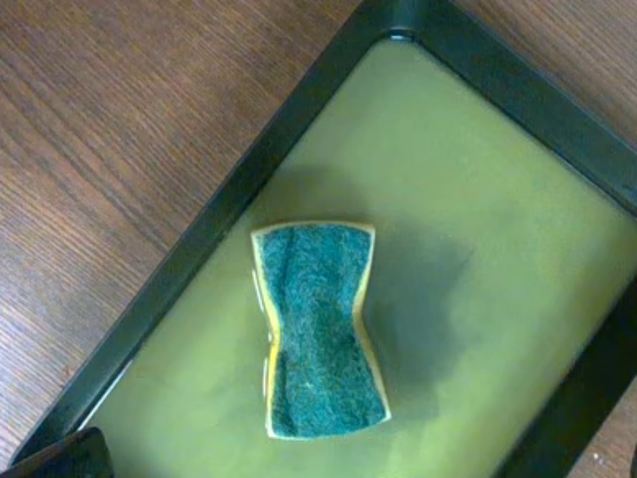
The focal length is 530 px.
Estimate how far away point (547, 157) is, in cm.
26.5
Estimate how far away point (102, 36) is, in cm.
24.5
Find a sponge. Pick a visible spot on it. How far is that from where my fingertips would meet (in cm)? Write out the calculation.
Where the fingertips would meet: pixel (371, 455), depth ≈ 9.5 cm
Sponge: pixel (326, 392), depth ≈ 22.2 cm
Forward = object depth − fingertip depth = 22.2 − 9.5 = 12.7 cm
Right of the fingertips ≈ -2.0 cm
Down from the fingertips ≈ 1.8 cm
Total distance = √(forward² + right² + down²) = √(12.7² + (-2.0)² + 1.8²) = 13.0 cm
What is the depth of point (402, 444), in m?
0.26
